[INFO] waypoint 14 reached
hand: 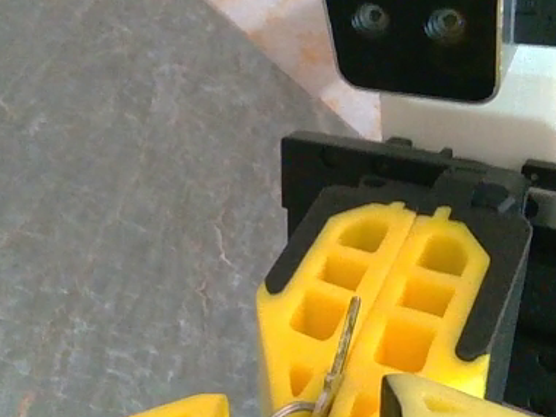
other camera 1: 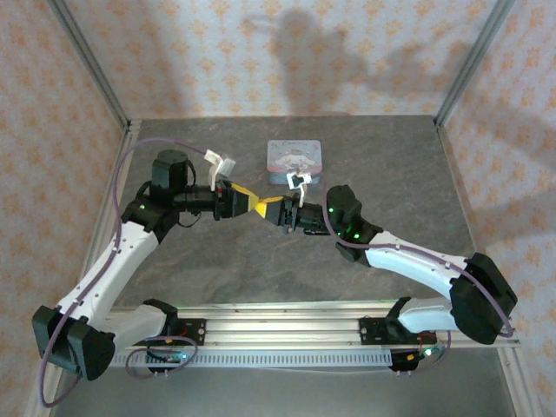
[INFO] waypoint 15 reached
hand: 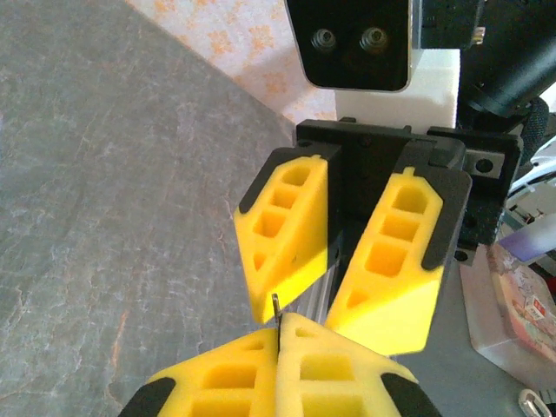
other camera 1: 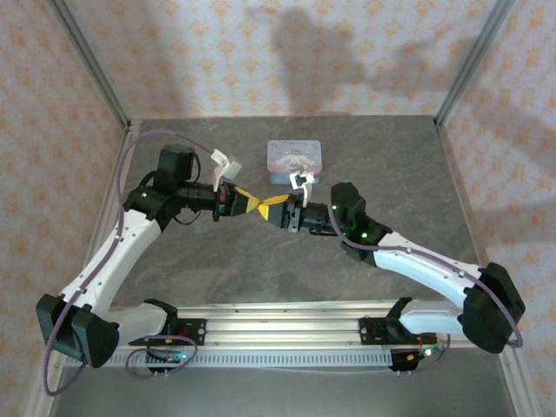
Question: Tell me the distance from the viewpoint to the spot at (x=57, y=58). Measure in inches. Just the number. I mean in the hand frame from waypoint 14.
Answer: 20.9

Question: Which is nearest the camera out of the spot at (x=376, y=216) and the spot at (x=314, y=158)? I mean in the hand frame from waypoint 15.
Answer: spot at (x=376, y=216)

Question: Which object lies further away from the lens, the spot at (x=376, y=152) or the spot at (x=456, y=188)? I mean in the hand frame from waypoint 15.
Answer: spot at (x=376, y=152)

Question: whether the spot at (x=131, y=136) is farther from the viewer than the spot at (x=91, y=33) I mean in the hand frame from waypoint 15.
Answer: No

